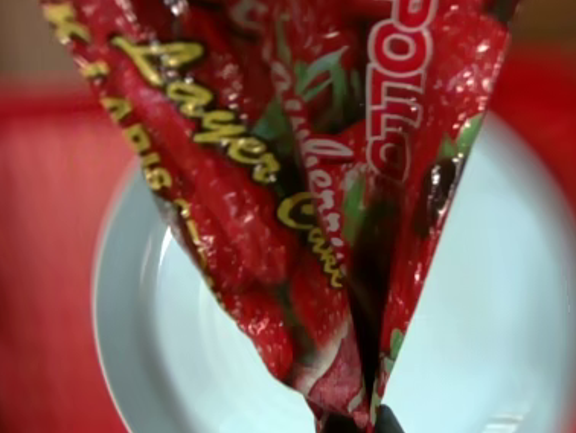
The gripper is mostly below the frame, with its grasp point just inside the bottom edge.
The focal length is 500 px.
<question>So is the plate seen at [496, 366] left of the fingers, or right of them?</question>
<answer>Right</answer>
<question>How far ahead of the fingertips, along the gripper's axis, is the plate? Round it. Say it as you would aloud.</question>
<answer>Three inches</answer>
